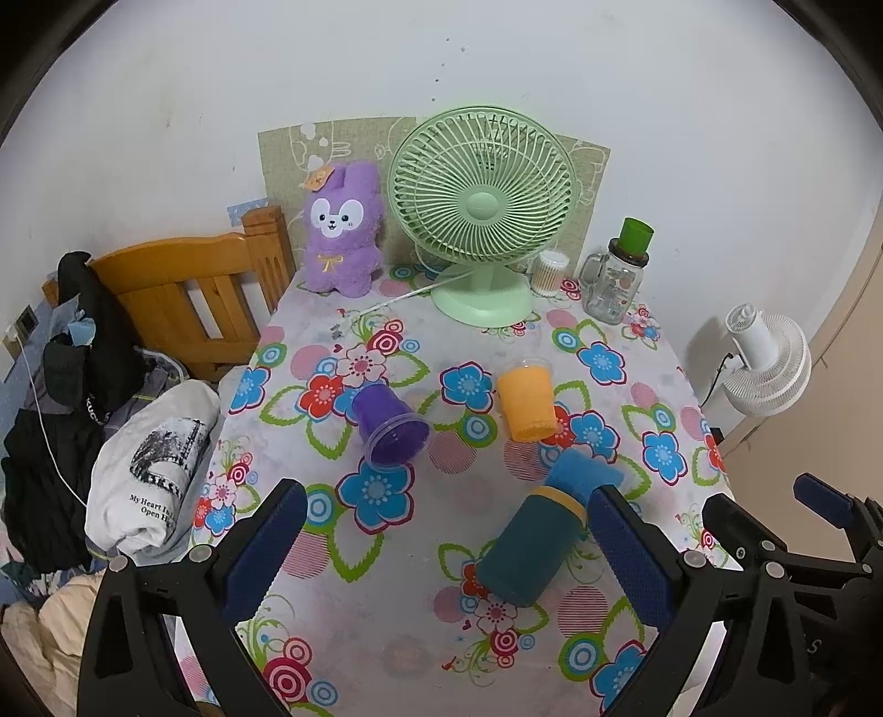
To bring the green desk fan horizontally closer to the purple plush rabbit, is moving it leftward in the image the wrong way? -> no
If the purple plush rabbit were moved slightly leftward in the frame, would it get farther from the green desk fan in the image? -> yes
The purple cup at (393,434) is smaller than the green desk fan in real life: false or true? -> true
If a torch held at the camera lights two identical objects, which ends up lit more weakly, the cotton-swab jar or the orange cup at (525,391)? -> the cotton-swab jar
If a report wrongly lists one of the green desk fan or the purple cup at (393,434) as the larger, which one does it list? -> the purple cup
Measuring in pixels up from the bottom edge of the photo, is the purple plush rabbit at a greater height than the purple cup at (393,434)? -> yes
